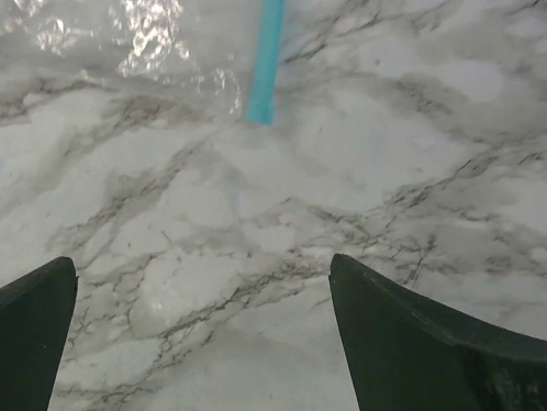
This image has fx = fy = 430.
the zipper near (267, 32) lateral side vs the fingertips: Right.
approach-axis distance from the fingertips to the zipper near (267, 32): 19 cm.
